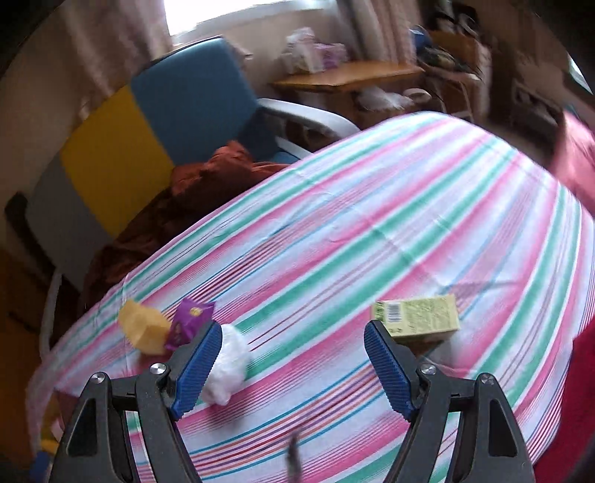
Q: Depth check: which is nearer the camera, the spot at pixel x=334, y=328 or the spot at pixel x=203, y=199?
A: The spot at pixel x=334, y=328 is closer.
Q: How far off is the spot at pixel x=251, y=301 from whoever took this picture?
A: 0.237 metres, roughly.
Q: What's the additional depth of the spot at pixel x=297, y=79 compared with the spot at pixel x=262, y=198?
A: That's about 0.416 metres.
